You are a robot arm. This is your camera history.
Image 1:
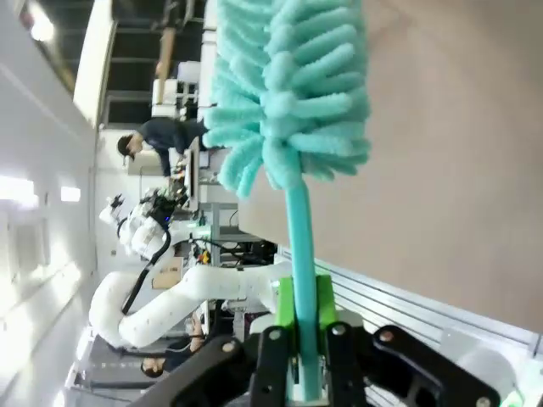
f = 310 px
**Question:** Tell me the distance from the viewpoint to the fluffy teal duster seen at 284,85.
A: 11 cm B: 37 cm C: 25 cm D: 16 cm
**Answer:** A: 11 cm

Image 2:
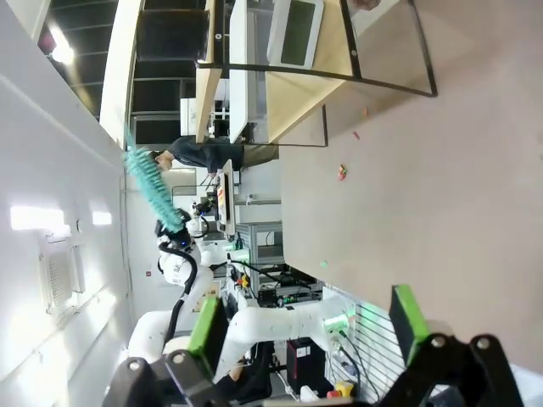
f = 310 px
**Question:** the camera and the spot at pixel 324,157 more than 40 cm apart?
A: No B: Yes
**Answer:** B: Yes

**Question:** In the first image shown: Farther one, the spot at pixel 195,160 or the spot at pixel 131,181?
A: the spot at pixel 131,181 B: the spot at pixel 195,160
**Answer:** A: the spot at pixel 131,181

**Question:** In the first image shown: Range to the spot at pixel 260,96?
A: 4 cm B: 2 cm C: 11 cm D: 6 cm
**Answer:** C: 11 cm

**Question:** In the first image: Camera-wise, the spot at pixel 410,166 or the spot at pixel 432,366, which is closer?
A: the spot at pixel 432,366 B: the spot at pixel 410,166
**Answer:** A: the spot at pixel 432,366

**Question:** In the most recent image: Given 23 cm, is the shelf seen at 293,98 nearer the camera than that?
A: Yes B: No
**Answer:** B: No

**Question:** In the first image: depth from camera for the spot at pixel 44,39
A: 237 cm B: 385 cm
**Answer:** B: 385 cm

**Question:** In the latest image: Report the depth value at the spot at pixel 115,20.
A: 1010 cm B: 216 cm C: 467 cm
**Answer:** C: 467 cm

